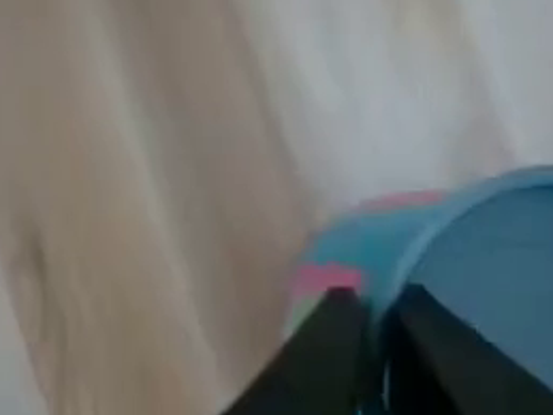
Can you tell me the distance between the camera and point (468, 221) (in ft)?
0.384

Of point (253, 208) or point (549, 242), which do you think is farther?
point (253, 208)

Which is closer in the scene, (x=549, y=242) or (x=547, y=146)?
(x=549, y=242)

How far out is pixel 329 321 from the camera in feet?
0.296

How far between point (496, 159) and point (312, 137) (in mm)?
43

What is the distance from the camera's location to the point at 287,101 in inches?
6.46

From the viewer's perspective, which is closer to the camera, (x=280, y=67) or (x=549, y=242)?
(x=549, y=242)

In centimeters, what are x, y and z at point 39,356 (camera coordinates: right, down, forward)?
(-5.4, 3.4, 16.2)

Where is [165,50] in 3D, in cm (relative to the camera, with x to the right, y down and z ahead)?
(-2.6, -3.7, 16.6)

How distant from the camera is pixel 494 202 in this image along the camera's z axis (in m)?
0.118

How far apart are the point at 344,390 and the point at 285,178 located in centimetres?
9.5

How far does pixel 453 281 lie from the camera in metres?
0.116

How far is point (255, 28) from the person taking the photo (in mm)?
166

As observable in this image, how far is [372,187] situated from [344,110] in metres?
0.019

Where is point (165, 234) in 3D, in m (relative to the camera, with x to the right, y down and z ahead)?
(-0.026, 0.006, 0.163)

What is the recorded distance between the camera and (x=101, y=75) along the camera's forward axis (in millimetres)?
166

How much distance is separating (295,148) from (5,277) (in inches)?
2.91

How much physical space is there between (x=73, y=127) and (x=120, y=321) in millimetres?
47

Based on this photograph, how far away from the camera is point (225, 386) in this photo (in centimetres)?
15.9

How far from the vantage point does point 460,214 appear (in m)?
0.114

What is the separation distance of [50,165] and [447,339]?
11.3 cm
